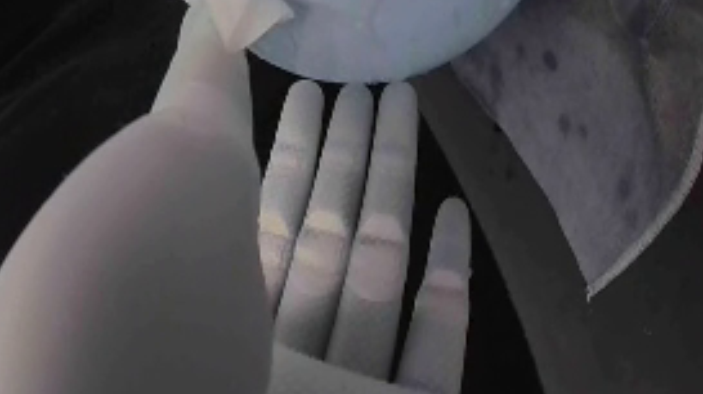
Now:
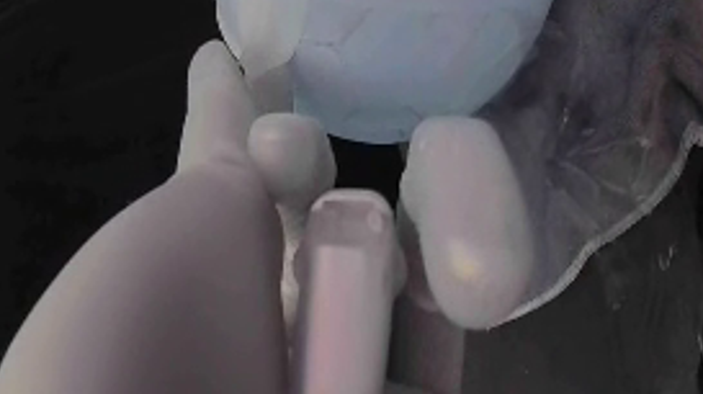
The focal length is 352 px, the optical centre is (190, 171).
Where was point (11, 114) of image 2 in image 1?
[21, 207]
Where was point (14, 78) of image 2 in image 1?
[21, 170]
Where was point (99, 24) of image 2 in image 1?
[98, 101]
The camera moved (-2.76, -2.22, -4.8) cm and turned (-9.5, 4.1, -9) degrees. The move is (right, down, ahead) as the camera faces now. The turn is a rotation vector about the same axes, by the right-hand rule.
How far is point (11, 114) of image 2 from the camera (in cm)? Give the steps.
Same point in image 1: (21, 207)
Lens distortion: too large to triangulate
Estimated depth ≈ 100.7 cm
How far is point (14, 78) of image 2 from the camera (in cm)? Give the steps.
Same point in image 1: (21, 170)
Lens distortion: too large to triangulate
Estimated depth ≈ 105.2 cm
